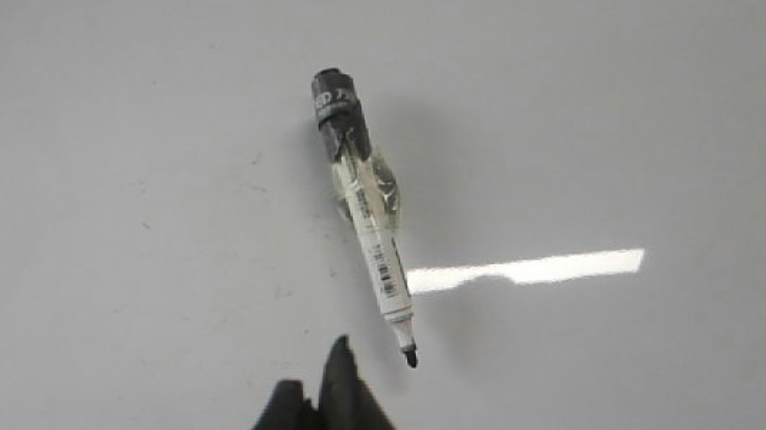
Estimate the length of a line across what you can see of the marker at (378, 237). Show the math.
Real size ≈ 13.6 cm
Edges: (335, 69), (412, 365)
Size in the image = sqrt((412 - 335)^2 + (365 - 69)^2) = 306 px
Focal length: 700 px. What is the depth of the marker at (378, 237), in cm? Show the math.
Depth = focal length * real size / size in the image = 700 * 13.6 / 306 = 31.1 cm
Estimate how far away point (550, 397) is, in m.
0.323
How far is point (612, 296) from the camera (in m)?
0.325
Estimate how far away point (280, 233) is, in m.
0.336
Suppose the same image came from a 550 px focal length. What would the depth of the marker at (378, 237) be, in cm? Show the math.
Depth = focal length * real size / size in the image = 550 * 13.6 / 306 = 24.4 cm
